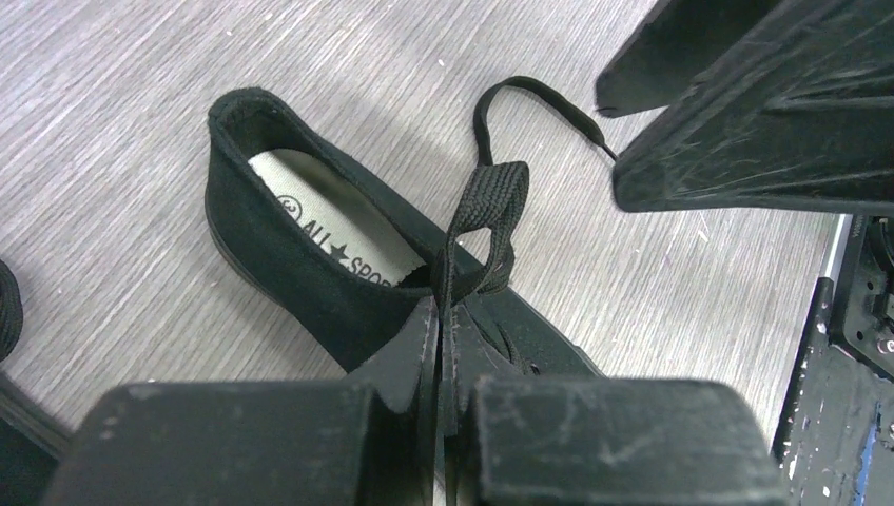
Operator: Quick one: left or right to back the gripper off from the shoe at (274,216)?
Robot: right
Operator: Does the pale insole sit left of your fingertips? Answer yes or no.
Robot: yes
